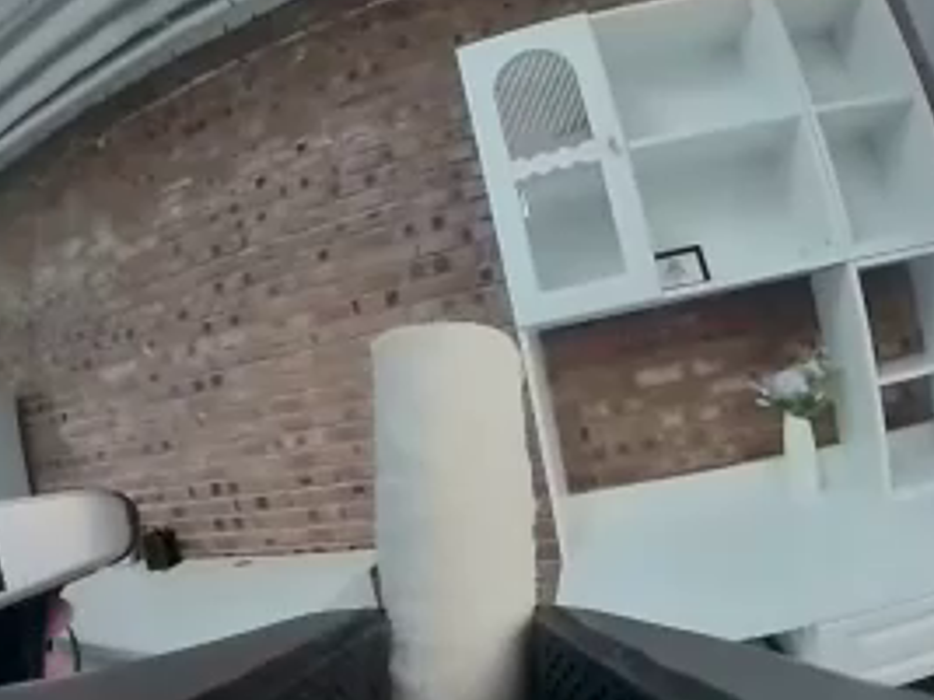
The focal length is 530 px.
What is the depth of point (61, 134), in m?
1.836
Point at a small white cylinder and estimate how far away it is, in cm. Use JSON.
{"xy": [453, 512], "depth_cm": 10.3}
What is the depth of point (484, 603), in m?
0.101
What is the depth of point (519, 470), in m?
0.109
